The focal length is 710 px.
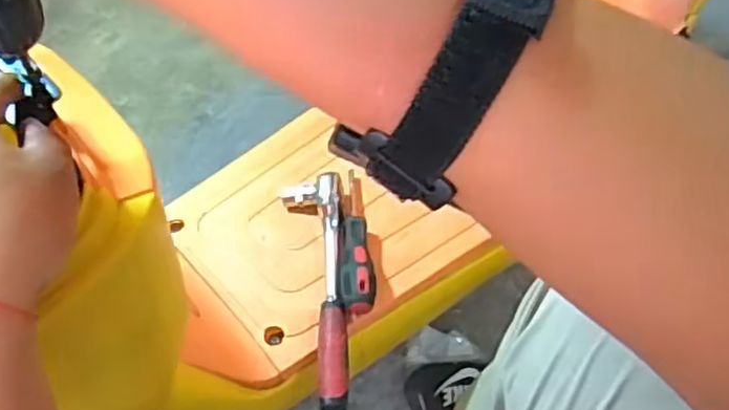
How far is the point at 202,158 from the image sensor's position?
1.123m

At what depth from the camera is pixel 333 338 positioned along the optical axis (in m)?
0.641

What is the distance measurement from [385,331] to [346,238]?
0.335 ft

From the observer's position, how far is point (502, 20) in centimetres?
20.1

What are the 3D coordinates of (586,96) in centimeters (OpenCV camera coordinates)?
(5.9, -2.8, 19.9)

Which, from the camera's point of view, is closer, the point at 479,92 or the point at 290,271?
the point at 479,92

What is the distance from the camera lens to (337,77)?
225mm

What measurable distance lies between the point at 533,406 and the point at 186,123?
0.802 metres

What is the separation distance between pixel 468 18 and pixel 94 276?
0.250 metres

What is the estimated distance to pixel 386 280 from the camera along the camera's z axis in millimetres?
694

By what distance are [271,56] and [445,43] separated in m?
0.058

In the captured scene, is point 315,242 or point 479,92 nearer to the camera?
point 479,92

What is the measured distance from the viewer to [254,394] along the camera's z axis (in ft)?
2.013

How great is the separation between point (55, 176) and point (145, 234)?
3.49 inches

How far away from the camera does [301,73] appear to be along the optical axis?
0.231m

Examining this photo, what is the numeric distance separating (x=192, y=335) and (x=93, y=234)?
24.9 cm

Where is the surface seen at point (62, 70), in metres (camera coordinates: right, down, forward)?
(-0.195, -0.085, 0.457)

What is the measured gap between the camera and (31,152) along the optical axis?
311mm

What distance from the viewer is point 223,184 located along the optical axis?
747mm

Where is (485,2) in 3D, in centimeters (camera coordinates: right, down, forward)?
(3.2, -5.3, 20.0)
